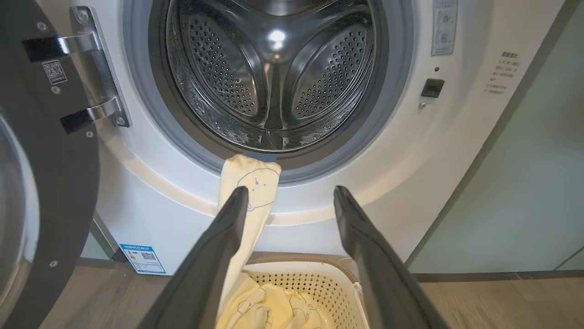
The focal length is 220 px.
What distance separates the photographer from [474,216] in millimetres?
401

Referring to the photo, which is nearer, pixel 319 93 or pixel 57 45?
pixel 57 45

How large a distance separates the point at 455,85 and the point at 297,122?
0.493m

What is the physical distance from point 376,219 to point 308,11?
508 mm

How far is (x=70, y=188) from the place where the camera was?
24.6cm

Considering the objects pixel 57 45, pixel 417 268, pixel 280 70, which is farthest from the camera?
pixel 280 70

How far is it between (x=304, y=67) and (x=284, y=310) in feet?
1.977

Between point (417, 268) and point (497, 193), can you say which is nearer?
point (497, 193)

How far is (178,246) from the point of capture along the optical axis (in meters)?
0.448

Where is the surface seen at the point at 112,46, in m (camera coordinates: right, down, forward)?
(-0.216, -0.150, 0.251)

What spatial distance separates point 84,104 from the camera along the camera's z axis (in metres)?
0.248

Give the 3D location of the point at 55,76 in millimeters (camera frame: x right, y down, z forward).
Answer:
(-249, -99, 213)

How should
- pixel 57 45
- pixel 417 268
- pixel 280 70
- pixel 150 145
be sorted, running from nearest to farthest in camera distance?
pixel 57 45 < pixel 150 145 < pixel 417 268 < pixel 280 70

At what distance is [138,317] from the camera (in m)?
0.476

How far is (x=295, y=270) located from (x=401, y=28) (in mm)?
438

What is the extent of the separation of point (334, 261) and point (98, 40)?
20.07 inches

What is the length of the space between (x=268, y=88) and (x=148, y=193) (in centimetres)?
44.5

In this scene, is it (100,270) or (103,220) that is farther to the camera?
(100,270)

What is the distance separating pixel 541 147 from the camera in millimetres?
313

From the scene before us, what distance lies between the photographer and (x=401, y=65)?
26.4cm

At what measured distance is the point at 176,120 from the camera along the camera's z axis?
310 mm

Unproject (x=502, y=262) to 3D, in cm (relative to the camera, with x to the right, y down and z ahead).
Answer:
(49.4, 21.3, 50.5)

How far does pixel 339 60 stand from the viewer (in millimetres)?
615
